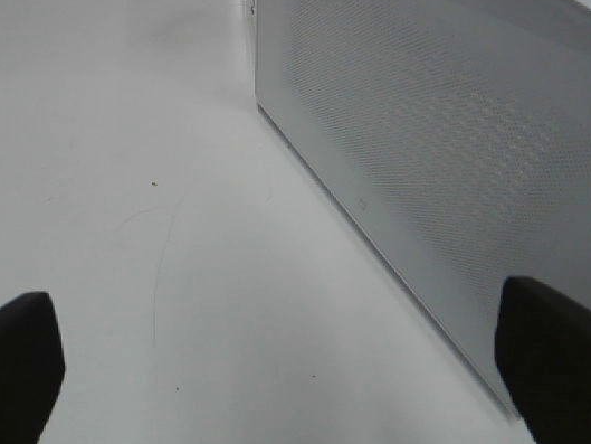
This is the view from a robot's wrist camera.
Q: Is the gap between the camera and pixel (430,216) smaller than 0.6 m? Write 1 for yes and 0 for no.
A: 1
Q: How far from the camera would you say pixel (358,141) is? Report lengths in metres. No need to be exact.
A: 0.40 m
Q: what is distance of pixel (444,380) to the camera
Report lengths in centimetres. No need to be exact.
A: 38 cm
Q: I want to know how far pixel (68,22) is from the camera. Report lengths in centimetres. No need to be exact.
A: 61 cm
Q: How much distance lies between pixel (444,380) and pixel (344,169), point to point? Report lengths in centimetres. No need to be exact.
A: 17 cm
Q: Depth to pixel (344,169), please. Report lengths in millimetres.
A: 439 mm
